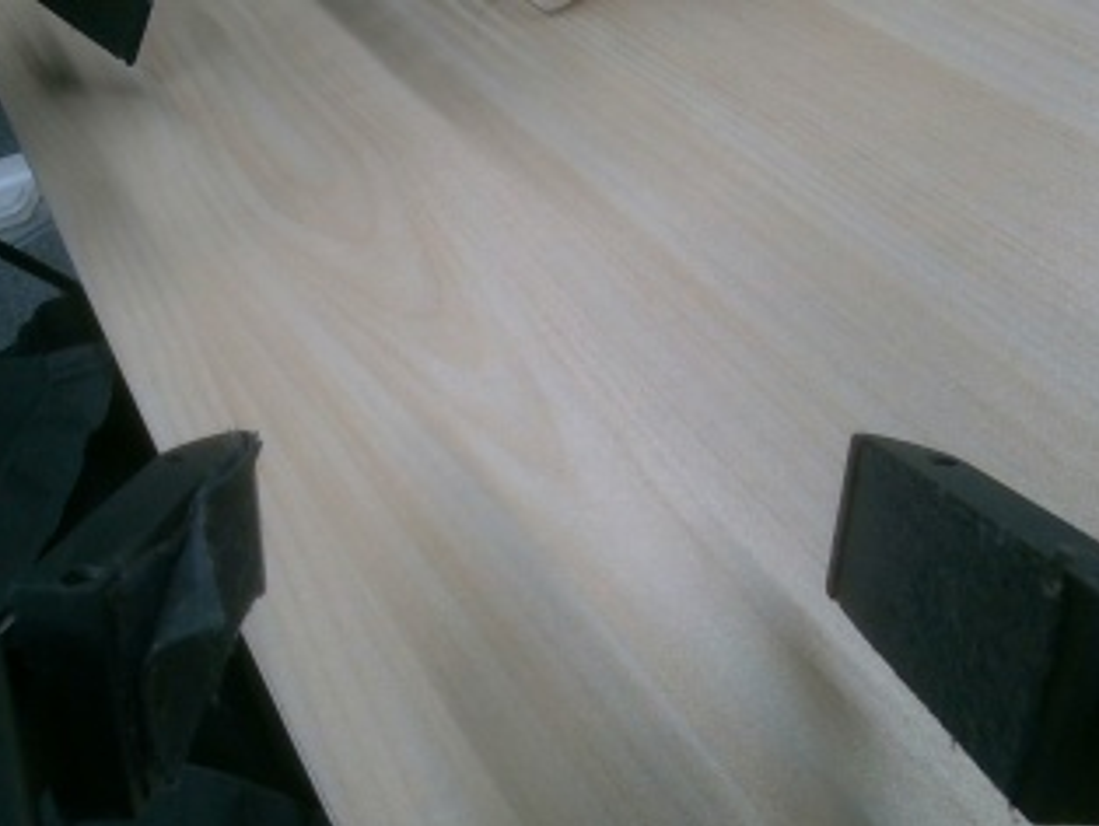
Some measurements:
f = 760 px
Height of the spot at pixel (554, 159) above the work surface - 0.000 m
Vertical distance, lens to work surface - 0.123 m
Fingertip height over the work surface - 0.023 m
